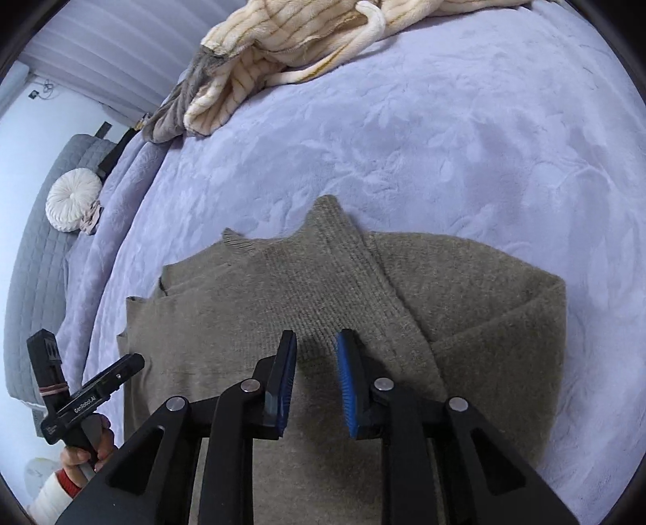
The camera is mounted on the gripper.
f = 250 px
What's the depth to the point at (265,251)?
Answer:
Approx. 6.0 inches.
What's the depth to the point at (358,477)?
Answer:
Approx. 3.5 inches.
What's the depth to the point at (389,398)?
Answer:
Approx. 2.7 inches.
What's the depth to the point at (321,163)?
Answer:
Approx. 6.1 inches.
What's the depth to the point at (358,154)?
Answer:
Approx. 5.6 inches.
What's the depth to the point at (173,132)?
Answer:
Approx. 13.8 inches.
